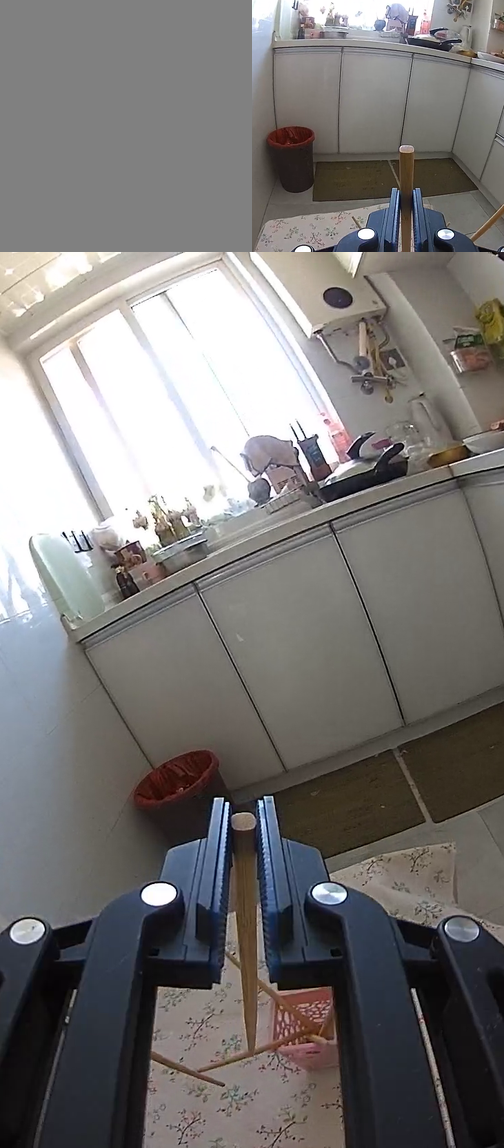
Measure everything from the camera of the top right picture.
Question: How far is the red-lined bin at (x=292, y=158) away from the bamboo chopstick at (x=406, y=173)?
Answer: That's roughly 95.2 cm.

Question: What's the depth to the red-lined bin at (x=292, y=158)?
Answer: Approximately 87.5 cm.

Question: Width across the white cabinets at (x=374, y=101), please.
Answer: I'd estimate 39.4 cm.

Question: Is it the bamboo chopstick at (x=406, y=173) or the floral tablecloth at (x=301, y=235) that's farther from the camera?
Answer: The floral tablecloth, it's more distant.

